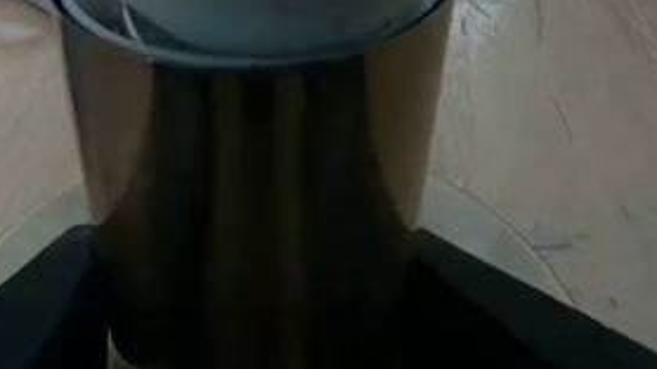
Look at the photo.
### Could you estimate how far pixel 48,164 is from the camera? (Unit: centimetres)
I'd estimate 16.6 cm.

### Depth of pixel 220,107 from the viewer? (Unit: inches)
Around 2.7 in.

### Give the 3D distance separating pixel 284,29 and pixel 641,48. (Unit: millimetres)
It comes to 171 mm.

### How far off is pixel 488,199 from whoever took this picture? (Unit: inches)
Maybe 6.5 in.

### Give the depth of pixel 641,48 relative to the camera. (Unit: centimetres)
Somewhere near 21.3 cm.

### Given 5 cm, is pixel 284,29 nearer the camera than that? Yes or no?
No.

